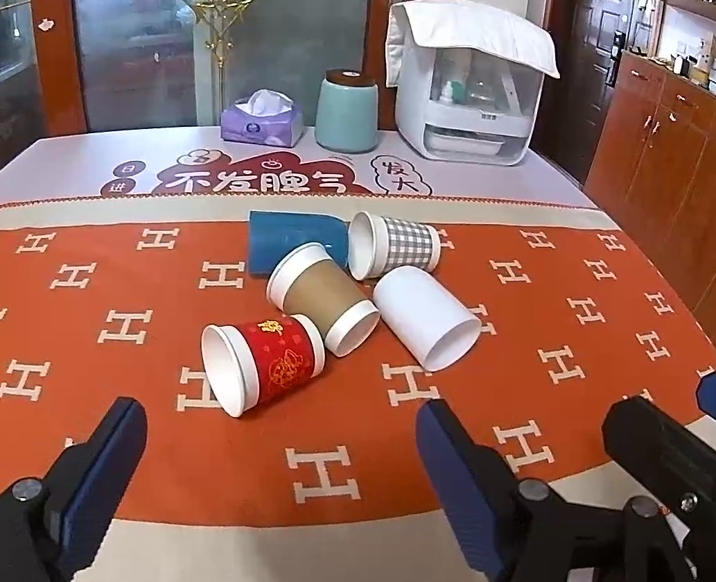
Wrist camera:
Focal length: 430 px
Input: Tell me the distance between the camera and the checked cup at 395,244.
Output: 45 cm
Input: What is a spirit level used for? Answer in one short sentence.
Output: It is used to check whether a surface is level or upright.
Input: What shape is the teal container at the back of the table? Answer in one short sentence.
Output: It is roughly a cylinder with rounded edges.
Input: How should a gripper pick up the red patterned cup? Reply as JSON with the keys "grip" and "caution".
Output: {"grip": "close gently around the sides", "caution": "do not squeeze hard, as the cup may crumple"}
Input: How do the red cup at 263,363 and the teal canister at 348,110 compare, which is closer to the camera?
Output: the red cup
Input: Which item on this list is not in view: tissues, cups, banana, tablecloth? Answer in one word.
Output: Banana
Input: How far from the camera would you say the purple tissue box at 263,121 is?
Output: 74 cm
